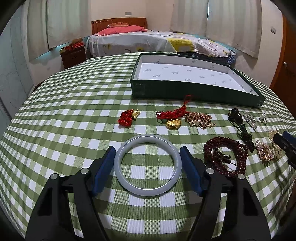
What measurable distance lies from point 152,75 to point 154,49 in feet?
1.439

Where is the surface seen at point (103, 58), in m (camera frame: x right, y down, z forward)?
(-0.184, -0.248, 0.395)

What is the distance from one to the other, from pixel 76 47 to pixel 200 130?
2.175m

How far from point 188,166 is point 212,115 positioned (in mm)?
120

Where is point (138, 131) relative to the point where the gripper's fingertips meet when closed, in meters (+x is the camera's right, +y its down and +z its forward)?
(-0.012, -0.019, 0.015)

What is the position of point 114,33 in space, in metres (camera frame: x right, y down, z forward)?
(-0.546, -1.388, 1.412)

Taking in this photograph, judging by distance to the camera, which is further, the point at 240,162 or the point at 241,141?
the point at 241,141

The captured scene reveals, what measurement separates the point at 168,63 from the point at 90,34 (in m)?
2.232

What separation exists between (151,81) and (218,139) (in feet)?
0.420

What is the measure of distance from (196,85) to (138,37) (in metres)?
0.701

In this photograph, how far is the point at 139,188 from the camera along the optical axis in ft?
0.295

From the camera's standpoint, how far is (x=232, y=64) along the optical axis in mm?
1244

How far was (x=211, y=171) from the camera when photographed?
69 mm

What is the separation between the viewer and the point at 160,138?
0.421ft

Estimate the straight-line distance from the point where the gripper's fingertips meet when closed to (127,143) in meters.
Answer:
0.026

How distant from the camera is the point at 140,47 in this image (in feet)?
2.141

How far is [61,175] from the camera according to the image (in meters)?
0.094

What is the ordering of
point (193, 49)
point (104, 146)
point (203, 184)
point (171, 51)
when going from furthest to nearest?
point (193, 49), point (171, 51), point (104, 146), point (203, 184)

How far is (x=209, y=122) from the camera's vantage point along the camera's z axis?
15.6 centimetres

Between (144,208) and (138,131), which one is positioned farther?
(138,131)

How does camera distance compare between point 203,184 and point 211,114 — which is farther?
point 211,114

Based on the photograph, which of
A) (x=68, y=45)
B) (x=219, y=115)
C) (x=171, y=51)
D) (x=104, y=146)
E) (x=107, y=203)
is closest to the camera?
(x=107, y=203)

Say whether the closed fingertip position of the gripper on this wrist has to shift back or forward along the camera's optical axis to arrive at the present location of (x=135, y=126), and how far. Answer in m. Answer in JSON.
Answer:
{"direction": "forward", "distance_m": 0.021}

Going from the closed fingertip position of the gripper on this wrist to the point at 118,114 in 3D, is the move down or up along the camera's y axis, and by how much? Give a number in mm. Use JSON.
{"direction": "up", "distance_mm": 43}

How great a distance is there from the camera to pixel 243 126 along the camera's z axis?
0.143 meters

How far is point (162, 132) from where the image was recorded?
14.5cm

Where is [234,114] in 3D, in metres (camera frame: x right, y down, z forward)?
(0.152, -0.008, 0.159)
